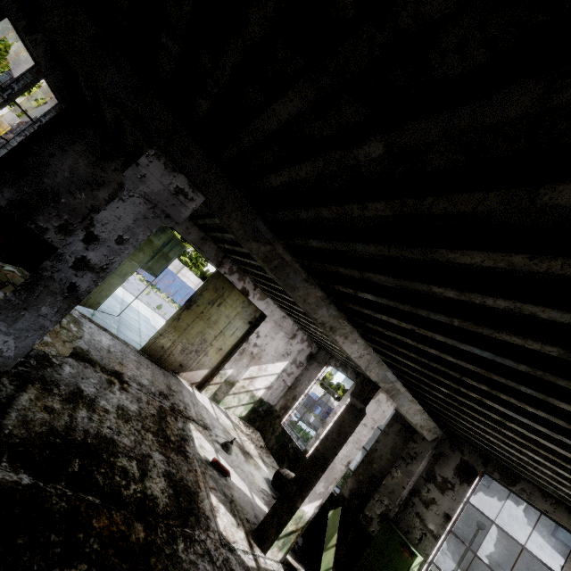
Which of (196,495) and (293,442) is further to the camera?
(293,442)

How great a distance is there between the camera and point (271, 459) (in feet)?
34.6

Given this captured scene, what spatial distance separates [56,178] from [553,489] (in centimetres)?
1345

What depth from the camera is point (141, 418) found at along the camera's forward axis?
20.9 feet

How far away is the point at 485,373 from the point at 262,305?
8689 millimetres

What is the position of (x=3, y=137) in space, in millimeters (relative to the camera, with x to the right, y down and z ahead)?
(-6599, -3451, 6672)

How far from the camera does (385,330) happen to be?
4832 mm

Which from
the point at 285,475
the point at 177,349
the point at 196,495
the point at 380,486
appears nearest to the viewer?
the point at 196,495

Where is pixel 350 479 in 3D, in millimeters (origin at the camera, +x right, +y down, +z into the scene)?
(1952, 5857, 8617)

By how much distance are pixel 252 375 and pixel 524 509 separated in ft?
44.9

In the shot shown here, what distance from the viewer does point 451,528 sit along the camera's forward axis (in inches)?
262

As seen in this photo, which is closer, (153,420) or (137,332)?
(153,420)

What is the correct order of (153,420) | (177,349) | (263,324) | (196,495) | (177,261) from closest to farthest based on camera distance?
(196,495) → (153,420) → (177,349) → (263,324) → (177,261)

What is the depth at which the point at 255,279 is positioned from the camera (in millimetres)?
11023

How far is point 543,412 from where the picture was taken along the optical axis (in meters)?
3.27

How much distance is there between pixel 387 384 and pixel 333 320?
7.79 ft

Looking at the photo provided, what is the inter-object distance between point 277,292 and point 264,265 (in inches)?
188

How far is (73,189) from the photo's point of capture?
8070mm

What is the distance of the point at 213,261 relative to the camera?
404 inches

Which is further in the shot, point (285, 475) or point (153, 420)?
point (285, 475)

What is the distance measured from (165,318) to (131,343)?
912cm

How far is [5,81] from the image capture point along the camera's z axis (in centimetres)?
540

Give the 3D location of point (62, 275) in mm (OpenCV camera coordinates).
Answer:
(-2549, -117, 3256)
